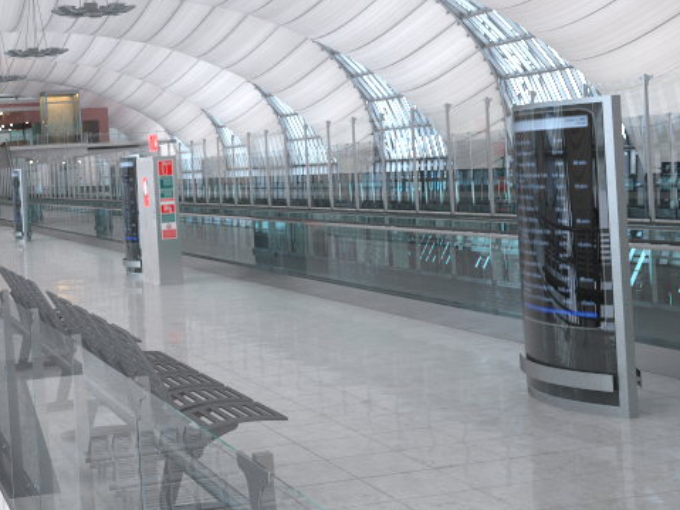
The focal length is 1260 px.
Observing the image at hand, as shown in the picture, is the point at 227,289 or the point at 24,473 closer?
the point at 24,473

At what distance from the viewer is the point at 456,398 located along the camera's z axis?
842 centimetres

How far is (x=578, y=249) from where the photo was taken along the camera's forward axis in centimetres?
770

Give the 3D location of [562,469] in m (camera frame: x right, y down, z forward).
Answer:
(1.09, 1.06, 6.47)

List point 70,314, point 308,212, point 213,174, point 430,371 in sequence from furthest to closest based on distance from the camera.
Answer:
point 213,174
point 308,212
point 430,371
point 70,314

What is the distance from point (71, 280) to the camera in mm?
19165

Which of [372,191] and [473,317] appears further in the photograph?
[372,191]

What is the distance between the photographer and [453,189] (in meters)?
15.2

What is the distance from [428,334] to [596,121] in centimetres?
428

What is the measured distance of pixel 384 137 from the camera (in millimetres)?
16901

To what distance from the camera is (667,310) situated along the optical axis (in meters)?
9.01

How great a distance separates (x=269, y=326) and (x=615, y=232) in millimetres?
5608

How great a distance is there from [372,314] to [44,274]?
29.9 feet

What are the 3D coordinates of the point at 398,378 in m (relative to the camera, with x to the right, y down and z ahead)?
(0.41, 0.89, 9.26)

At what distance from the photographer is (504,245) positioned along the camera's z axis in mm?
11036

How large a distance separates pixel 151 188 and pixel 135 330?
205 inches

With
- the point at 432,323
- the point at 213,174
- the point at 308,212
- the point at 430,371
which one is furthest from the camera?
the point at 213,174

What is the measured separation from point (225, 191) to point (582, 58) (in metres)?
36.7

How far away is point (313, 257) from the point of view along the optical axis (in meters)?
15.4

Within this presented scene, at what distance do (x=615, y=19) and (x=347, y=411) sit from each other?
4865 cm

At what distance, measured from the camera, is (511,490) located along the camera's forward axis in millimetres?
6101

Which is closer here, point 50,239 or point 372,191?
point 372,191

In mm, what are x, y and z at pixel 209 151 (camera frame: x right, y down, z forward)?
(-2580, -2047, 24735)
